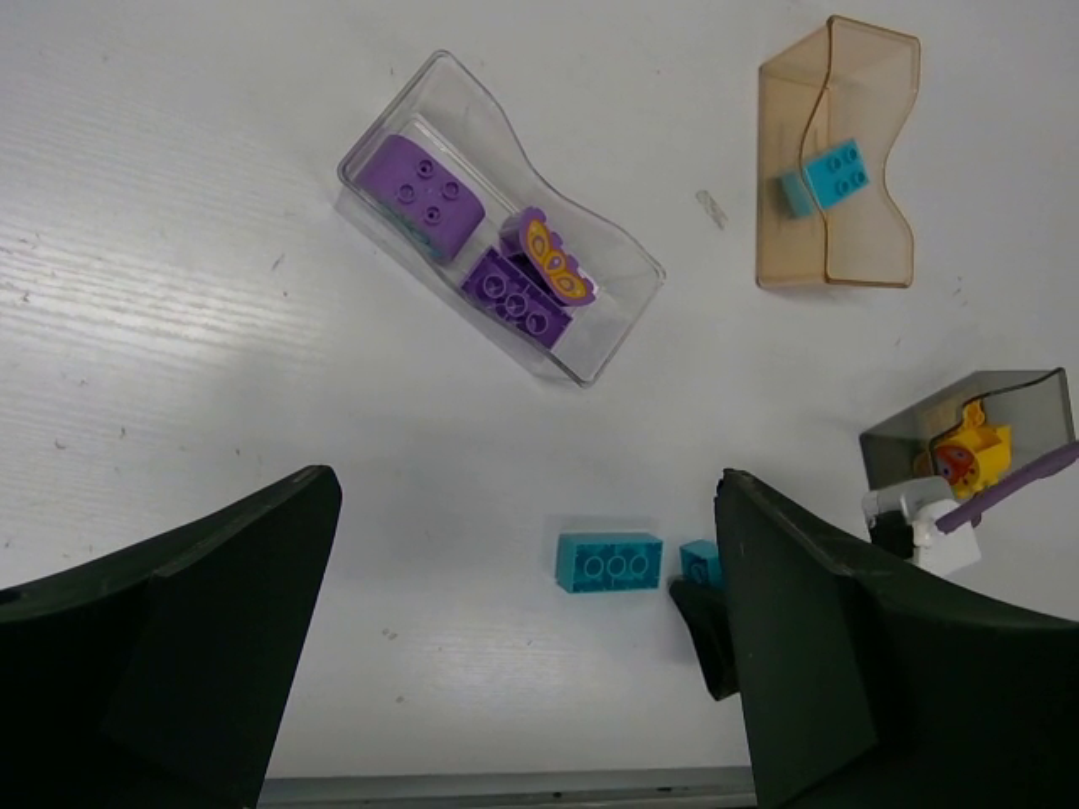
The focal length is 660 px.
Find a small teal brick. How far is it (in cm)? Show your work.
Position in the image: (597, 563)
Endpoints: (557, 562), (660, 562)
Size in the image = 660 - 557 = 103 px
Physical size: about 6.7 cm
Distance from the camera = focal length * physical size / size in the image = 660 * 6.7 / 103 = 42.9 cm
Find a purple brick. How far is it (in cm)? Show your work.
Position in the image: (432, 206)
Endpoints: (374, 153), (467, 238)
Size in the image = sqrt((467 - 374)^2 + (238 - 153)^2) = 126 px
Physical size: about 6.1 cm
Distance from the camera = focal length * physical size / size in the image = 660 * 6.1 / 126 = 32.0 cm
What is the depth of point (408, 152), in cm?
32.3
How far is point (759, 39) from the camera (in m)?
0.449
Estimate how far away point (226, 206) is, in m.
0.327
